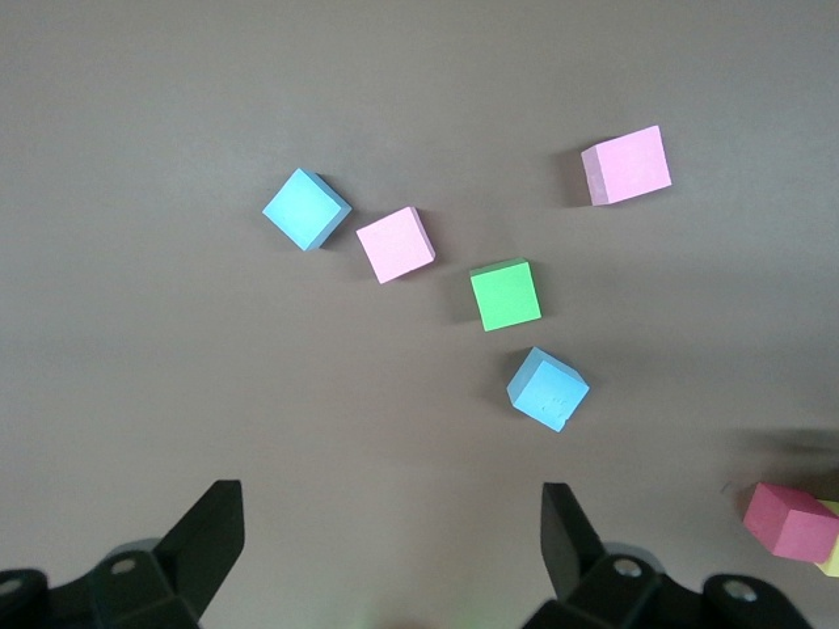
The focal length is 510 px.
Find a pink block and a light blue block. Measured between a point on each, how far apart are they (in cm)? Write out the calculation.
Pink block: at (624, 167), depth ~ 49.6 cm
Light blue block: at (307, 209), depth ~ 52.1 cm
Offset across the image ~ 31.8 cm
Depth offset = 52.1 - 49.6 = 2.5 cm
Total distance = sqrt(offset across the image**2 + depth offset**2) = sqrt(31.8**2 + 2.5**2) = 31.9 cm
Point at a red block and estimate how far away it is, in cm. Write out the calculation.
Position in the image: (791, 523)
Opposite edges: (781, 555), (804, 491)
Apparent size = sqrt((804 - 781)**2 + (555 - 491)**2) = 68 px
Actual size ~ 8.2 cm
Distance from the camera = focal length * actual size / apparent size = 510 * 8.2 / 68 = 61.5 cm
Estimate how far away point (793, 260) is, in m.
0.562
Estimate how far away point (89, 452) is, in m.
0.659
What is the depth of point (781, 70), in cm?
52.4
